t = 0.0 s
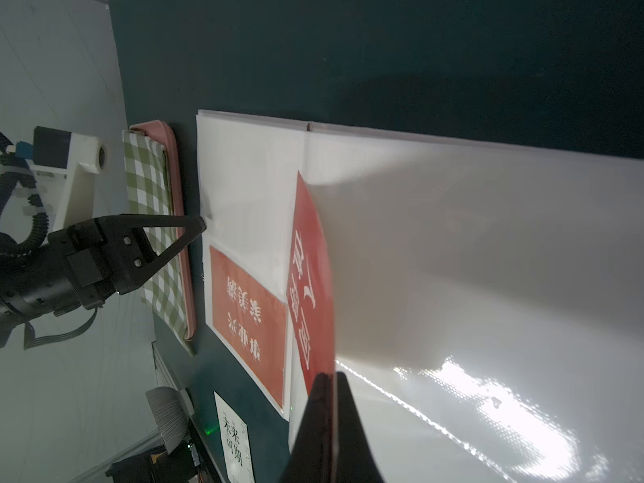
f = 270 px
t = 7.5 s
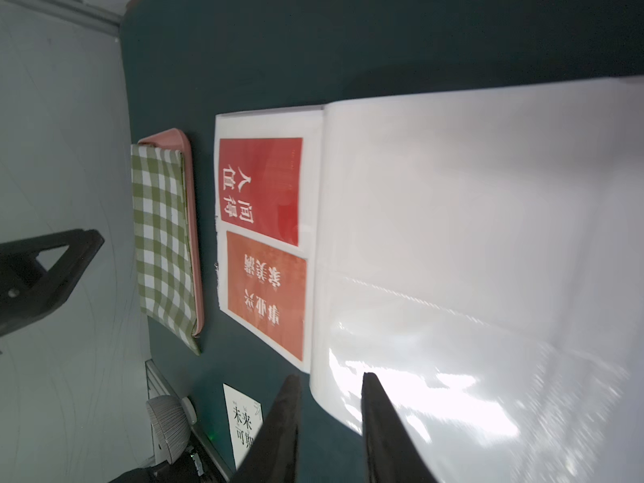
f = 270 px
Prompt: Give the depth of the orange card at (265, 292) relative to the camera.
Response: 30.6 centimetres

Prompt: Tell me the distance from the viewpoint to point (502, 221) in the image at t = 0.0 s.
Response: 10.4 centimetres

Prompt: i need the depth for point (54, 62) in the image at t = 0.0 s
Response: 47.2 centimetres

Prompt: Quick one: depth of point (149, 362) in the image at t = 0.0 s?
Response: 74.7 centimetres

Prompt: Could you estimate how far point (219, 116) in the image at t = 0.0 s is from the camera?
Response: 25.4 centimetres

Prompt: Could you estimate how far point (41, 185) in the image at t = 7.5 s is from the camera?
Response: 51.0 centimetres

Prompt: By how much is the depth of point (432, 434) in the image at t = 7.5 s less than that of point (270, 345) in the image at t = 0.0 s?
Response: 6.1 centimetres

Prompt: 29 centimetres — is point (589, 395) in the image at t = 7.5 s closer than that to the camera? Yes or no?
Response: yes

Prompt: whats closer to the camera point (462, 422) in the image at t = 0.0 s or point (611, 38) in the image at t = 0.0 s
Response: point (611, 38) in the image at t = 0.0 s

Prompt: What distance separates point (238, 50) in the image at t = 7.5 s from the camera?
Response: 29.9 centimetres

